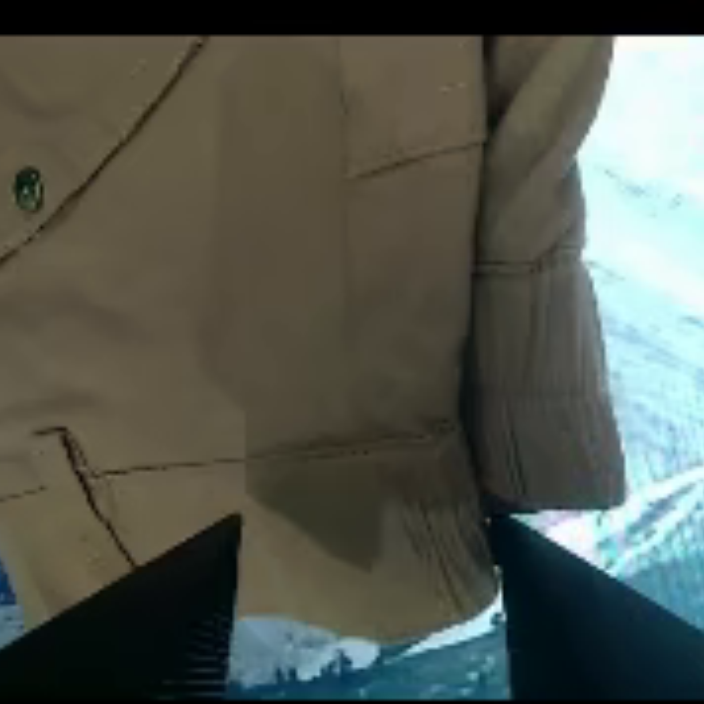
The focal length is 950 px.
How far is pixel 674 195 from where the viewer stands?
139 millimetres

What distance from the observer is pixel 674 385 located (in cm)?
14.6

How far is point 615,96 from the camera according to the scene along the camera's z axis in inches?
5.47

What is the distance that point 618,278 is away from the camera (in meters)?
0.14

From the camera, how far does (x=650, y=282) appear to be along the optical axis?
0.14 metres

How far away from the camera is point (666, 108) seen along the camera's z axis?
0.14m

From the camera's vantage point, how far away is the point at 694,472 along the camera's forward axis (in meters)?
0.15
